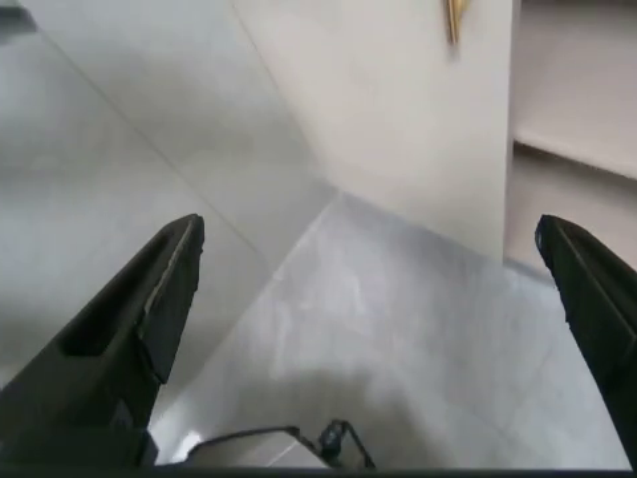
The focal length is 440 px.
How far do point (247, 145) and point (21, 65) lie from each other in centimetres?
31.2

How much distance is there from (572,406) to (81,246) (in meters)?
0.76

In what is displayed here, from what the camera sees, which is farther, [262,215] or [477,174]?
[262,215]

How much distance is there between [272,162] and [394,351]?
0.41 m

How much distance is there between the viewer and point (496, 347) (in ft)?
2.37

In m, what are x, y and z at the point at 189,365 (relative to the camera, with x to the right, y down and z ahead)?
(-0.259, 0.255, 0.884)

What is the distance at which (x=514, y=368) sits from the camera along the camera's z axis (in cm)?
69.9

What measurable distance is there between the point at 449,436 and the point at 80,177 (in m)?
0.67

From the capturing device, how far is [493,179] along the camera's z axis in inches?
17.98

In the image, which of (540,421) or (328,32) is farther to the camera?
(540,421)

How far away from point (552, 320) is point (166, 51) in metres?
0.71

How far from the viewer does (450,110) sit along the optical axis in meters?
0.41

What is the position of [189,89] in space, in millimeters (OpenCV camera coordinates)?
(-173, -202, 591)

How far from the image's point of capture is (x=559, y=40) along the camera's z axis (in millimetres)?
505

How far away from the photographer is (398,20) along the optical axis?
1.184 feet

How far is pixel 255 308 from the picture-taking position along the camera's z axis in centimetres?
93.4

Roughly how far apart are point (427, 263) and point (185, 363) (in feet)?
1.70

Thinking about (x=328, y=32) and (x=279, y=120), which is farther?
(x=279, y=120)

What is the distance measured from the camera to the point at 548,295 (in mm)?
724

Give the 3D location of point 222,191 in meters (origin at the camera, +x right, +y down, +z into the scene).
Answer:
(-0.157, -0.078, 0.723)

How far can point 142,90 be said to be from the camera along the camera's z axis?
1.814 ft
